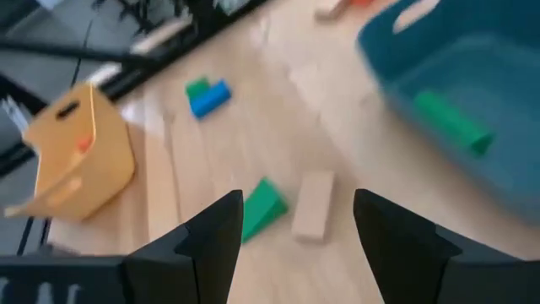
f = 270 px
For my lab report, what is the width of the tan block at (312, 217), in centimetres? Close to 2.9 cm.
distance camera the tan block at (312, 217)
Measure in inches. Its depth is about 9.0 in.
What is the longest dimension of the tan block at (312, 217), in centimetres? Approximately 6.2 cm.
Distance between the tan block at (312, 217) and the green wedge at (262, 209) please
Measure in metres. Best guess: 0.046 m.
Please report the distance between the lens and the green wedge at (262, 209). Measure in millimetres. 247 mm or so.
